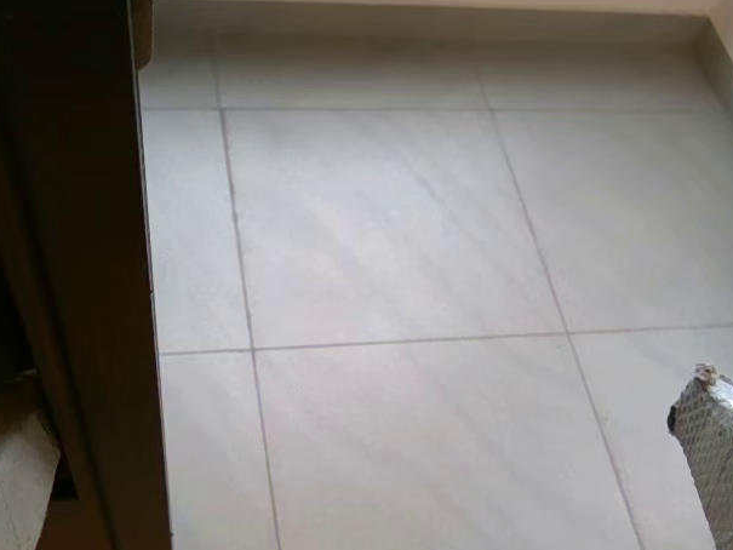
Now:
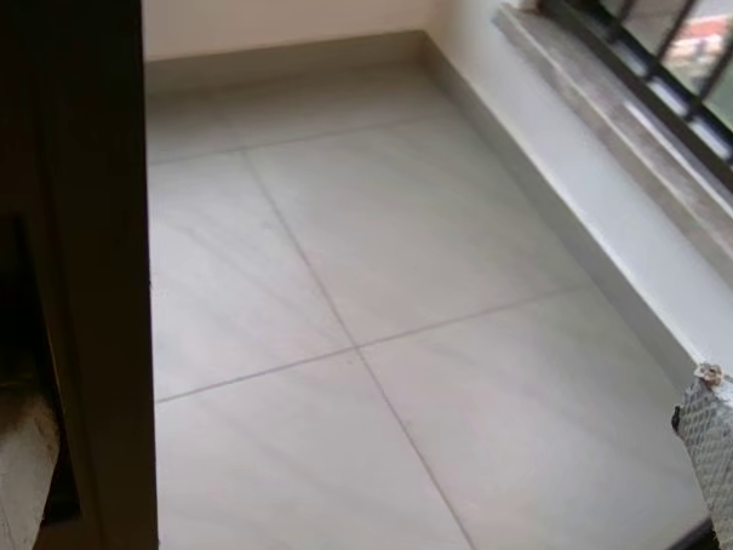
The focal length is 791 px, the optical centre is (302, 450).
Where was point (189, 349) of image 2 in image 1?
[403, 299]
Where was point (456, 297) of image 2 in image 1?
[681, 304]
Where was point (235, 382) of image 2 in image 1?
[442, 341]
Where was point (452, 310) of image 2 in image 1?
[674, 317]
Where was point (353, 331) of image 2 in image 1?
[567, 316]
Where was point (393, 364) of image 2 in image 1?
[602, 358]
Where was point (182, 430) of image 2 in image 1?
[382, 377]
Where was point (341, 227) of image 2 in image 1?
[576, 208]
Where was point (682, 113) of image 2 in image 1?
out of view
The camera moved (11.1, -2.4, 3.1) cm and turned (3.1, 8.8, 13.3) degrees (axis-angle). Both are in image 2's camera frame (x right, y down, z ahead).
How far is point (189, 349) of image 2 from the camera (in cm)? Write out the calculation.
Match in image 1: (403, 299)
Lens distortion: small
Corrected for the turn = (403, 299) rotated by (-3.1, -8.8, -13.3) degrees = (250, 338)
Parallax in x = 250 - 189 = 61 px
Pixels from centre = 250 - 302 = -52 px
Depth = (focal length * move right - pixels from centre * move ahead) / parallax = (791 * 11.1 - (-52) * 3.1) / 61 = (8780.1 - (-161.2)) / 61 = 8941.3 / 61 = 146.6 cm
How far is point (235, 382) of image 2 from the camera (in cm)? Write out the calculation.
Match in image 1: (442, 341)
Lens distortion: small
Corrected for the turn = (442, 341) rotated by (-3.1, -8.8, -13.3) degrees = (296, 370)
Parallax in x = 296 - 235 = 61 px
Pixels from centre = 296 - 302 = -6 px
Depth = (focal length * move right - pixels from centre * move ahead) / parallax = (791 * 11.1 - (-6) * 3.1) / 61 = (8780.1 - (-18.6)) / 61 = 8798.7 / 61 = 144.2 cm
